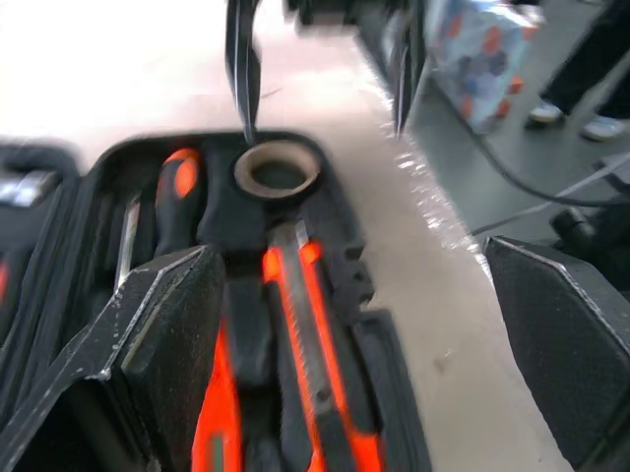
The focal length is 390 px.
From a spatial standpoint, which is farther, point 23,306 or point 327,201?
point 327,201

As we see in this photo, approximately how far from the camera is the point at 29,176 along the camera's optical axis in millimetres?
222

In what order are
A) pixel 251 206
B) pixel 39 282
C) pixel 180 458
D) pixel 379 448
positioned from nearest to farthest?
pixel 180 458
pixel 379 448
pixel 39 282
pixel 251 206

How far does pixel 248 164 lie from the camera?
0.236 metres

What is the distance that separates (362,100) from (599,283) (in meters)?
0.292

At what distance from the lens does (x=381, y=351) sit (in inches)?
6.35

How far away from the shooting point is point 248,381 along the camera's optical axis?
159 millimetres

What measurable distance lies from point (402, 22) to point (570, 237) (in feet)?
1.231

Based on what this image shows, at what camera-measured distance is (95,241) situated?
0.195 metres

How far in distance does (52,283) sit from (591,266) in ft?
0.643

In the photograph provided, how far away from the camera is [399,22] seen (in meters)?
0.206

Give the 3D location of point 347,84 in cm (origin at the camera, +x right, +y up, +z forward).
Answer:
(2.9, 13.8, 34.9)

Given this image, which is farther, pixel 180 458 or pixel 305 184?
pixel 305 184

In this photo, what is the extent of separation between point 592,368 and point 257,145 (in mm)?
213

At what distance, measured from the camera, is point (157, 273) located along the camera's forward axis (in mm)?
74

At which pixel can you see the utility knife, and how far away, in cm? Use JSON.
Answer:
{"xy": [310, 344], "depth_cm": 16.3}

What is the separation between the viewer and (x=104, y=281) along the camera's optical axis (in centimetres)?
18.4

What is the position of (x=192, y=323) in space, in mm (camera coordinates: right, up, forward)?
(-24, -16, 75)
